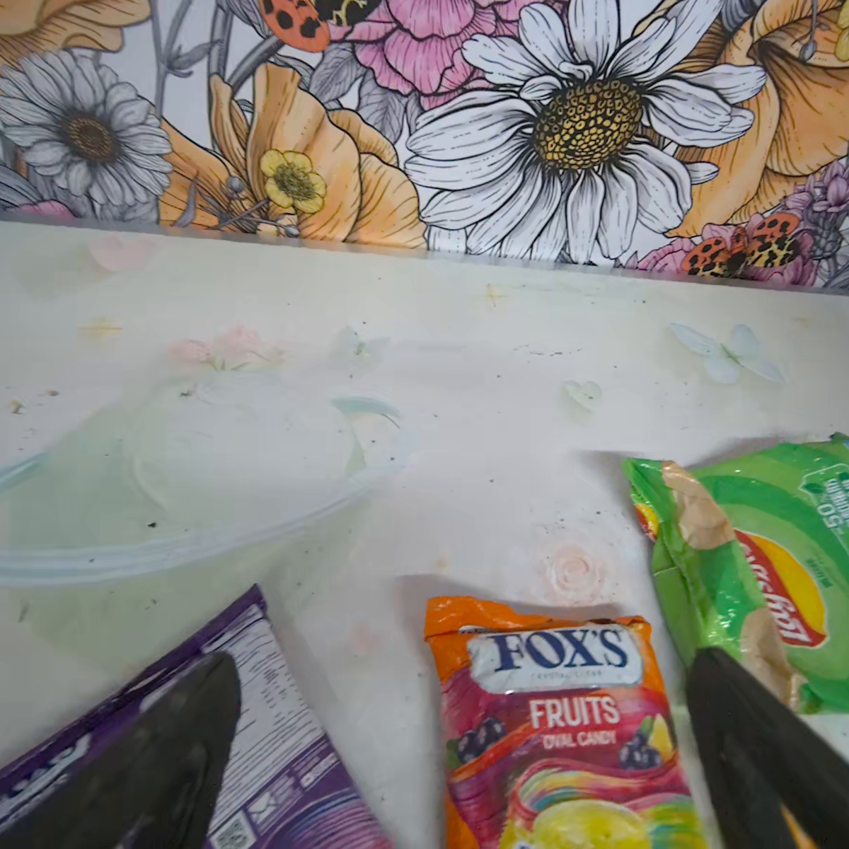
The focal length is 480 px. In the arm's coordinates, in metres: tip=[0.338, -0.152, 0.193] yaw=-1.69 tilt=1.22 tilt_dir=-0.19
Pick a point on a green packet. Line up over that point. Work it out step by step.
Green packet: pixel (793, 570)
Where the gripper would land: (394, 801)
Gap right in the image ≈ 0.252 m
Gap up in the image ≈ 0.113 m
Image right, in the arm's axes = (cos(yaw), sin(yaw)) = (cos(-1.69), sin(-1.69)) = (-0.119, -0.993)
Image up, in the arm's axes = (-sin(yaw), cos(yaw)) = (0.993, -0.119)
Move = gap right * image right + gap up * image up = 0.252 * (-0.119, -0.993) + 0.113 * (0.993, -0.119) = (0.082, -0.264) m
Target = tip + move = (0.338, -0.152) + (0.082, -0.264) = (0.420, -0.416) m
Length of the move = sqrt(0.082^2 + (-0.264)^2) = 0.276 m
Lined up to begin with (within 0.02 m)? 0.276 >= 0.02, so no
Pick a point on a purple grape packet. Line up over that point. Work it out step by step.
Purple grape packet: pixel (289, 803)
Where the gripper would land: (394, 801)
Gap right in the image ≈ -0.045 m
Gap up in the image ≈ -0.003 m
Image right, in the arm's axes = (cos(yaw), sin(yaw)) = (cos(-1.69), sin(-1.69)) = (-0.119, -0.993)
Image up, in the arm's axes = (-sin(yaw), cos(yaw)) = (0.993, -0.119)
Move = gap right * image right + gap up * image up = -0.045 * (-0.119, -0.993) + (-0.003) * (0.993, -0.119) = (0.002, 0.045) m
Target = tip + move = (0.338, -0.152) + (0.002, 0.045) = (0.340, -0.107) m
Length of the move = sqrt(0.002^2 + 0.045^2) = 0.045 m
Lined up to begin with (within 0.02 m)? 0.045 >= 0.02, so no
